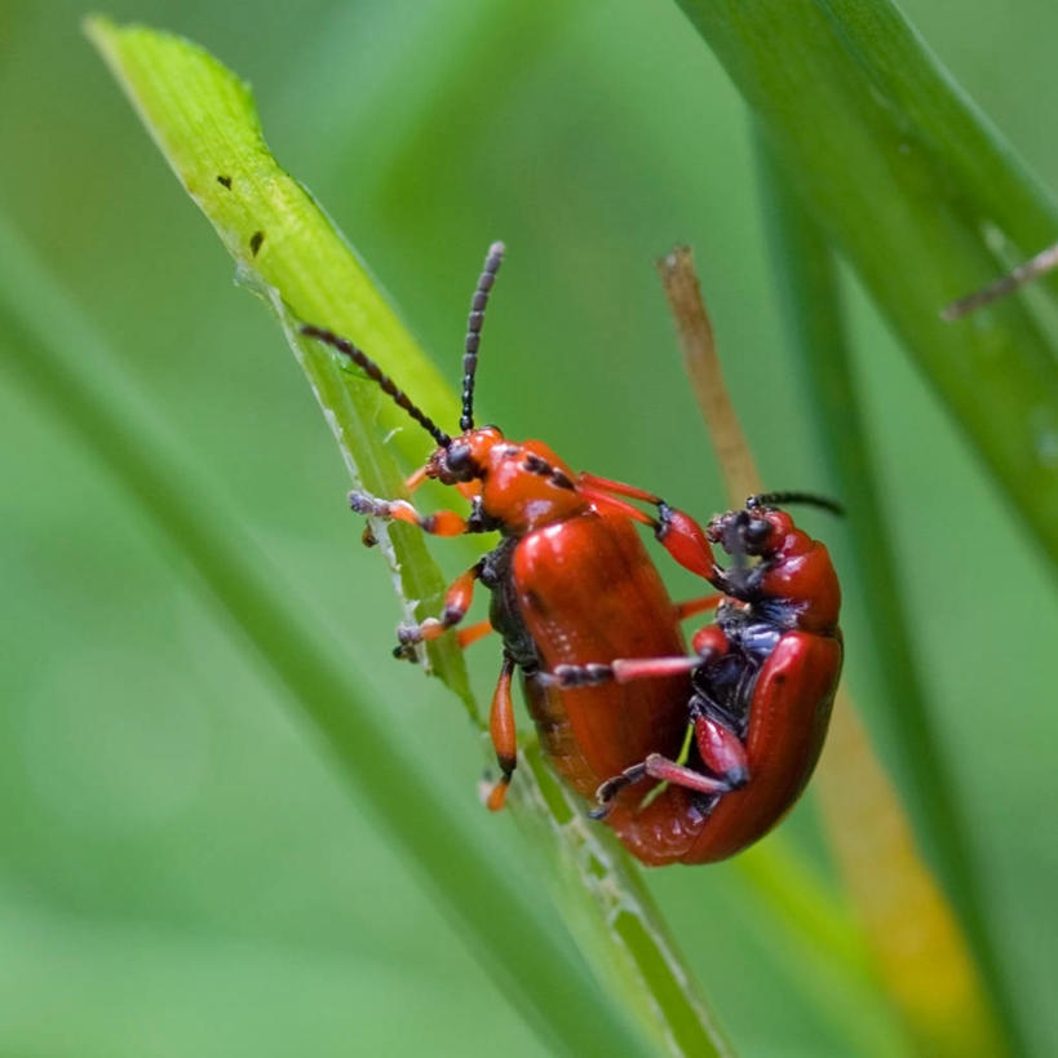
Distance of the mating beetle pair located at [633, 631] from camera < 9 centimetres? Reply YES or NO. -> YES.
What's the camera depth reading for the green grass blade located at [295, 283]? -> Roughly 2.8 centimetres.
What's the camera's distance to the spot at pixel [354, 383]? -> Roughly 2.9 centimetres.
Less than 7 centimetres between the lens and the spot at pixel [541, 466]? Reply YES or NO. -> YES.
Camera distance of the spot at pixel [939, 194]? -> Roughly 2.6 centimetres.
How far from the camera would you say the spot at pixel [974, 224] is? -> Roughly 2.7 centimetres.
